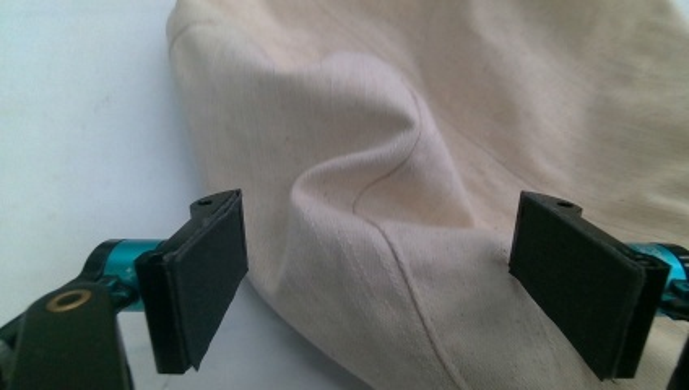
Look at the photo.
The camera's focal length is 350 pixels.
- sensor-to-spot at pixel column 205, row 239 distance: 3 inches.
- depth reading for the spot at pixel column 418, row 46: 7 inches.
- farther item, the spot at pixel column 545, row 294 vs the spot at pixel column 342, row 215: The spot at pixel column 342, row 215.
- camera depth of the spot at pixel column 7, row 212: 5 inches.
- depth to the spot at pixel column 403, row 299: 4 inches.
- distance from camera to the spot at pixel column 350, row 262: 4 inches.
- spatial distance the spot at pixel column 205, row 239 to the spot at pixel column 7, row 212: 5 inches.
